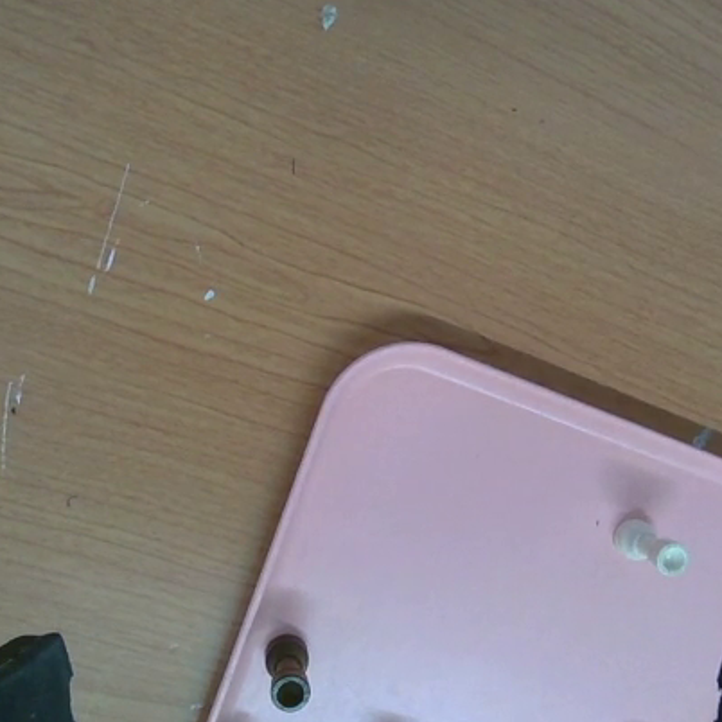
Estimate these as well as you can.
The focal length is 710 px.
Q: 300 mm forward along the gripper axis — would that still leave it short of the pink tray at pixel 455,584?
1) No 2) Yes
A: 1
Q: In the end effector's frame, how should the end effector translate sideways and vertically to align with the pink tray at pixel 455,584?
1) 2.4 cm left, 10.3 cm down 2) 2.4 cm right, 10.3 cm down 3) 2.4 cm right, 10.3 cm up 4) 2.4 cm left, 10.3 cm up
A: 2
